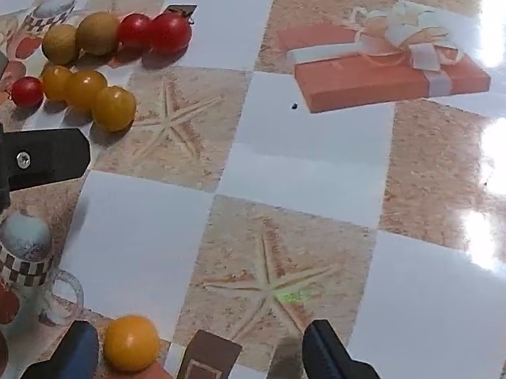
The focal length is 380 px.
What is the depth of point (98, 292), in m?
0.163
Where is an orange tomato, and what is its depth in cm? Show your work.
Pixel: (114, 105)
Edge pixels: (103, 127), (125, 89)
Size in the image = √((125 - 103)² + (127 - 89)²) = 44 px
Actual size ≈ 2.0 cm
Depth = focal length × actual size / size in the image = 380 × 2.0 / 44 = 17.3 cm
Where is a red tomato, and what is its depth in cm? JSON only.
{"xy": [169, 30], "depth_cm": 16.7}
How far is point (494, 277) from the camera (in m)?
0.112
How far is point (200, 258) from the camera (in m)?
0.152
